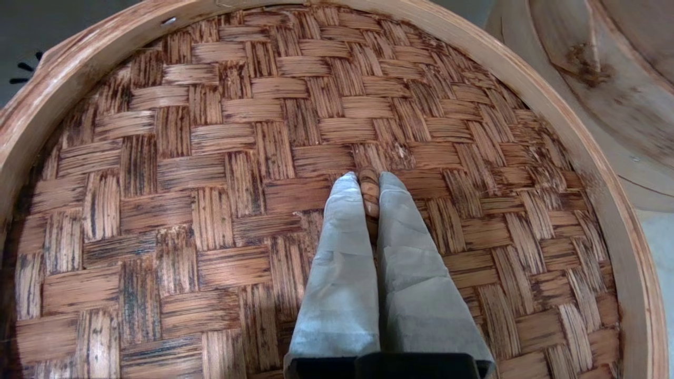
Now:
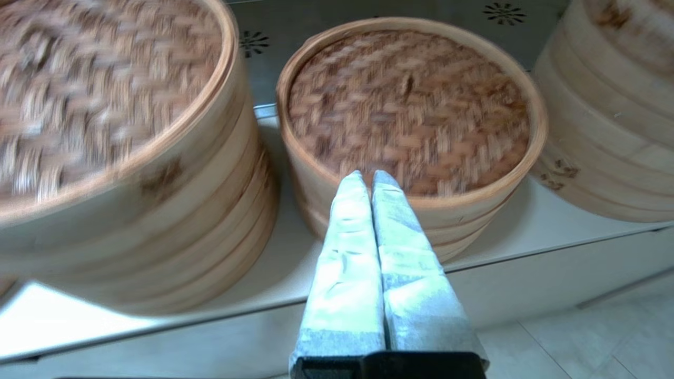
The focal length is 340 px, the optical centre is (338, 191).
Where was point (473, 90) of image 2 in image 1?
hidden
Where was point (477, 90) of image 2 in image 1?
hidden
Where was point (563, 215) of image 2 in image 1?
hidden
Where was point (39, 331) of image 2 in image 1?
out of view
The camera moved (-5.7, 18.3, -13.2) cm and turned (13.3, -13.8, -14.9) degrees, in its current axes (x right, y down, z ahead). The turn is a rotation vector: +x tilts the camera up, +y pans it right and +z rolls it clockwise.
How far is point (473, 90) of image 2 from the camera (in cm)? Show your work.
In image 1: hidden, so can't triangulate
Estimated depth ≈ 35.8 cm
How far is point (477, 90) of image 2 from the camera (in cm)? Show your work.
In image 1: hidden, so can't triangulate
Estimated depth ≈ 35.7 cm
